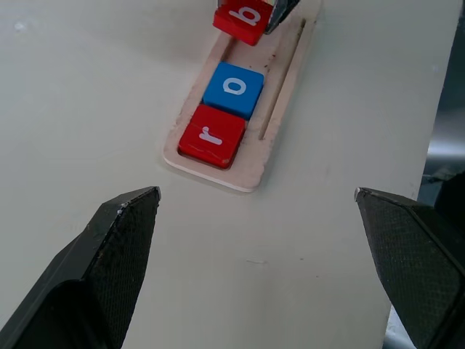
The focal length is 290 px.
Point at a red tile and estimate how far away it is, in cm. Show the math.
Location: (211, 139)
Edges: (187, 126), (237, 145)
Apparent size = √((237 − 187)² + (145 − 126)²) = 53 px
Actual size ≈ 3.1 cm
Distance from the camera = focal length × actual size ÷ apparent size = 290 × 3.1 ÷ 53 = 17.0 cm
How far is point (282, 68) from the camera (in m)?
0.187
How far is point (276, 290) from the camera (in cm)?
14.5
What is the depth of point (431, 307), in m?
0.064
